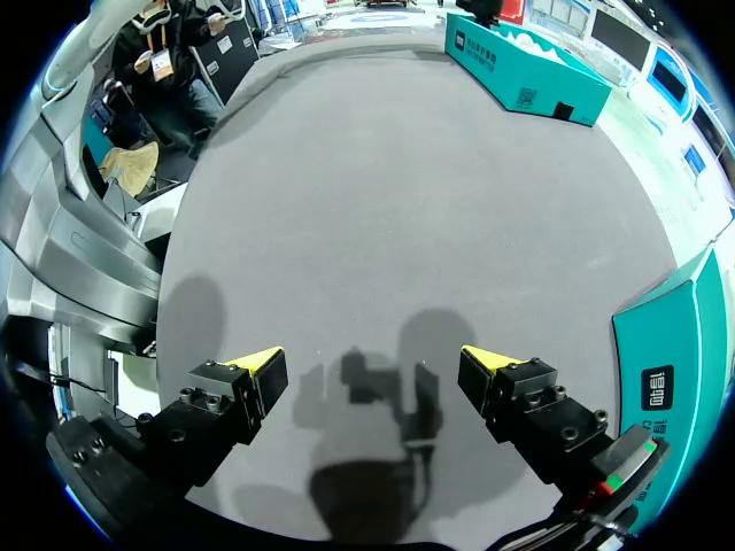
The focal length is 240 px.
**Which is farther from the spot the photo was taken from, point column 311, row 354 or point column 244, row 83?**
point column 244, row 83

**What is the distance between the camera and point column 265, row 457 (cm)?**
17.5

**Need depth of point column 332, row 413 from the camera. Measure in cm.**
19.5

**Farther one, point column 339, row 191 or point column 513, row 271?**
point column 339, row 191

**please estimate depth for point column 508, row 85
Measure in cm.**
31.1

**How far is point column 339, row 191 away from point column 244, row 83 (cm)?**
61.1

